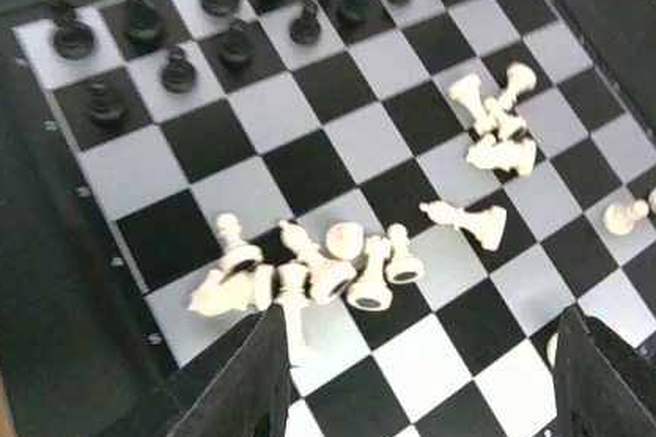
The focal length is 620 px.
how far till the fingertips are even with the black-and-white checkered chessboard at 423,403 It's 10.4 cm.
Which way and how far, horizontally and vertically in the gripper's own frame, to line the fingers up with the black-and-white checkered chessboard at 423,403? It's 0.1 cm left and 13.2 cm down in the gripper's frame.
